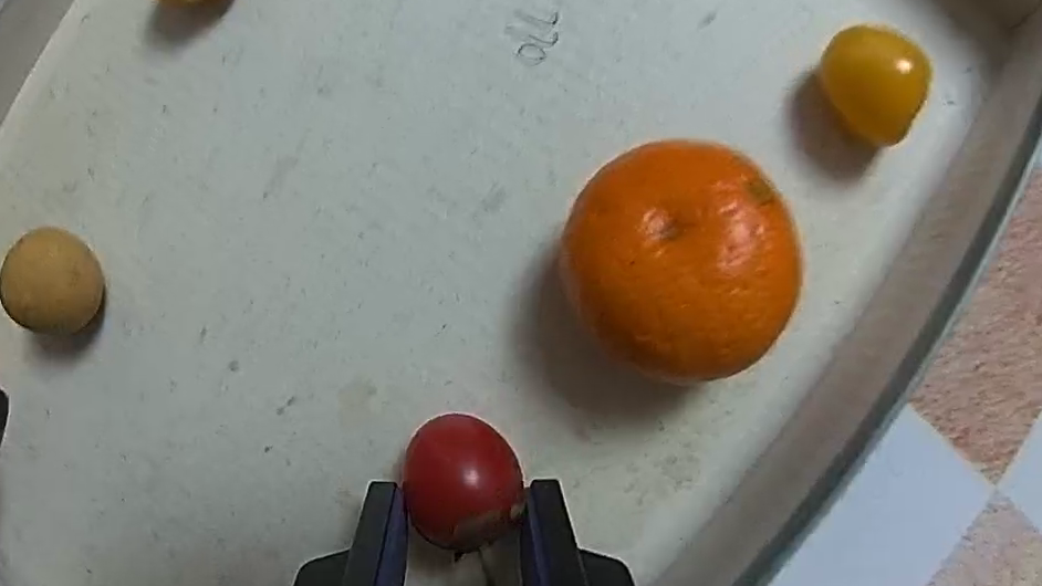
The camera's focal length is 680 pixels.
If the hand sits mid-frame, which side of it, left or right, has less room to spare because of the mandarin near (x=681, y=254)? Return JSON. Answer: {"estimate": "right"}
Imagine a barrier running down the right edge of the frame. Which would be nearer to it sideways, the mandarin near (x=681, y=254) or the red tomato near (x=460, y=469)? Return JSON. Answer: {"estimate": "the mandarin"}
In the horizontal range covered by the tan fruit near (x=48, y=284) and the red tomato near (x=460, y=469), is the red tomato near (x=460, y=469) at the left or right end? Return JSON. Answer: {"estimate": "right"}
